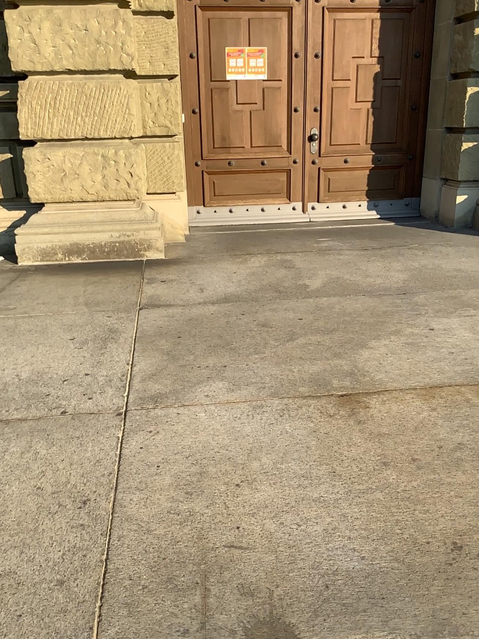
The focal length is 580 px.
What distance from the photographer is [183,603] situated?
4.85 feet

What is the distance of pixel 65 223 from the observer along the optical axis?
4863mm

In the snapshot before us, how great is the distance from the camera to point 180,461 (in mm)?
2094

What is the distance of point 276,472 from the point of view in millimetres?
2016

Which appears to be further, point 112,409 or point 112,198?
point 112,198

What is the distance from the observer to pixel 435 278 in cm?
425

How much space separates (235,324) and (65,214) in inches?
90.9

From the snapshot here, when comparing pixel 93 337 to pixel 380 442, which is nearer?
pixel 380 442

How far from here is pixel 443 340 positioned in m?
3.13

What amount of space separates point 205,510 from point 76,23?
4.12 metres

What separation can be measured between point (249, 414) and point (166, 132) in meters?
3.22

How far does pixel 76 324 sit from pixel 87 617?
2226 mm

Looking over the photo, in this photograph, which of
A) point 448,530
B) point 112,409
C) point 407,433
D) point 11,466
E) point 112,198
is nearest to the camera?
point 448,530

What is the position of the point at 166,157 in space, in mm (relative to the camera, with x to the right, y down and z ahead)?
(-615, -1376, 4951)

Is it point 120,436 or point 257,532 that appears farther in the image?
point 120,436

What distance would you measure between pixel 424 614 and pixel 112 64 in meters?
4.51

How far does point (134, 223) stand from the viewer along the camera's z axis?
493cm

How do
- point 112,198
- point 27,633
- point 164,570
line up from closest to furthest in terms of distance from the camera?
point 27,633, point 164,570, point 112,198

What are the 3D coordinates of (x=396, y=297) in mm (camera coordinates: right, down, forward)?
(1046, -149, 3851)

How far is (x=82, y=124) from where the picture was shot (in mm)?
4791

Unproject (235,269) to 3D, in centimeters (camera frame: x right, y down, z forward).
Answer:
(-3, -39, 458)

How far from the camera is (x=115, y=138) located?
16.0 ft

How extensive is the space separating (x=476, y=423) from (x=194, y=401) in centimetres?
116
